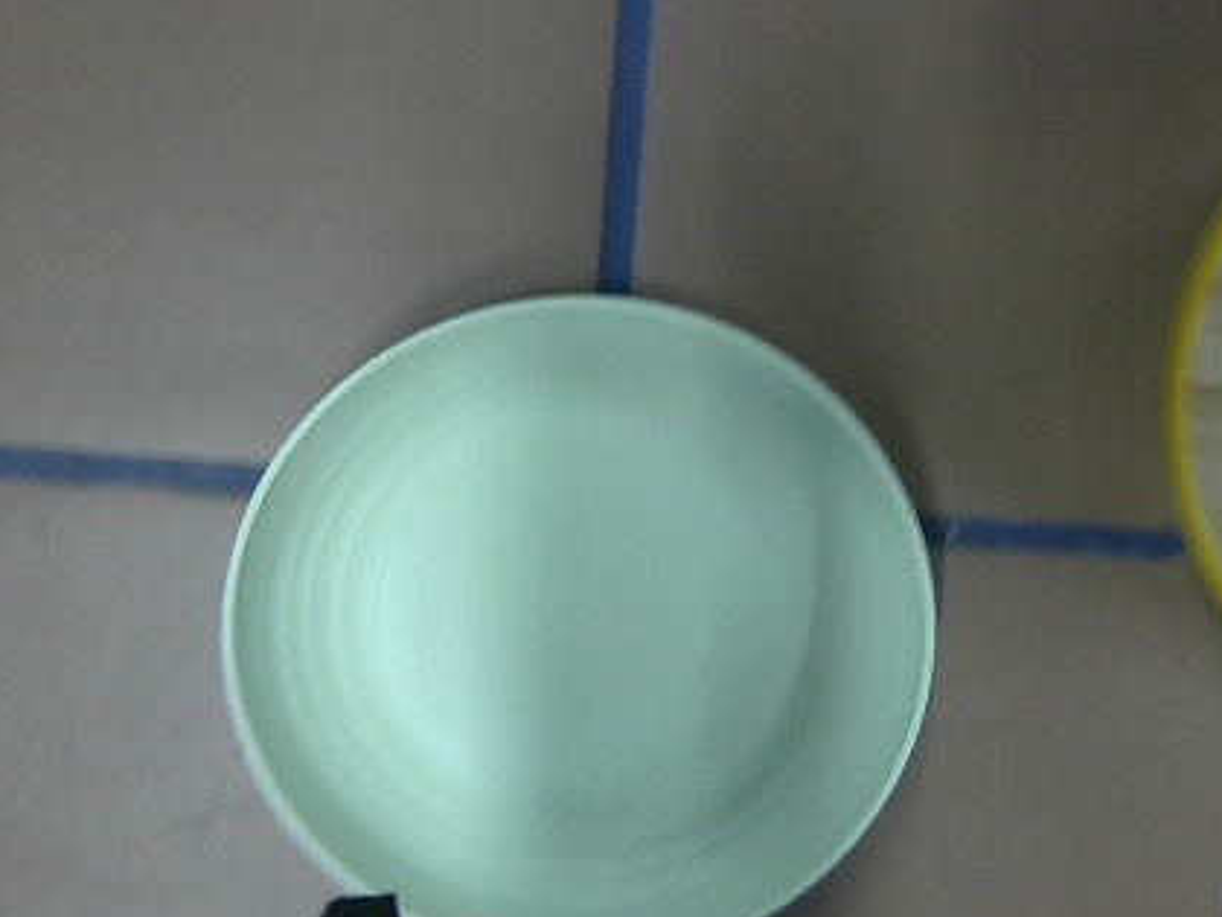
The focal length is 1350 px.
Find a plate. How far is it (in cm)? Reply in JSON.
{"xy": [580, 612], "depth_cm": 40.4}
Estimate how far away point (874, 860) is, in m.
0.427
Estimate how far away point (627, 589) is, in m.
0.405
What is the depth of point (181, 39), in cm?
37.7
